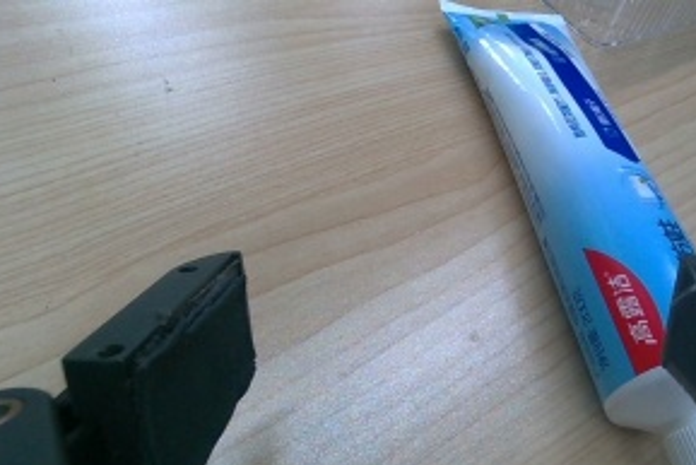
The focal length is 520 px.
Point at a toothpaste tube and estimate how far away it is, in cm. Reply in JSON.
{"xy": [615, 244], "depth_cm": 13.5}
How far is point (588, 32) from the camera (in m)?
0.248
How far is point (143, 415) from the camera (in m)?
0.066
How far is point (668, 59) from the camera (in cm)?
25.4
